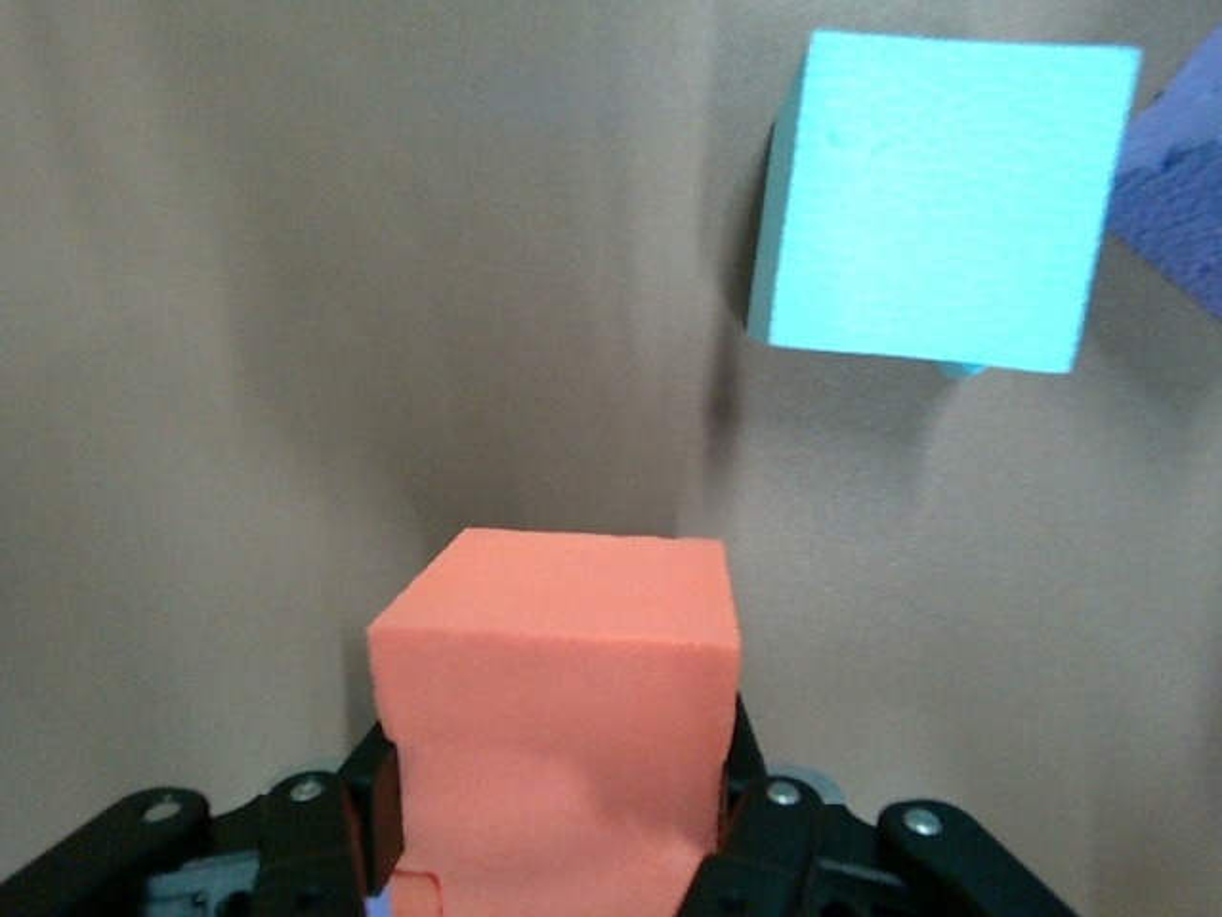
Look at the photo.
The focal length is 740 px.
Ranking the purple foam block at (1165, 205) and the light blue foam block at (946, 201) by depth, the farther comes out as the purple foam block.
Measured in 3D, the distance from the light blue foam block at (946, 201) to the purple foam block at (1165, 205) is 6.4 cm.
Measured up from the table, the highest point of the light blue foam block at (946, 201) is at 6.1 cm.
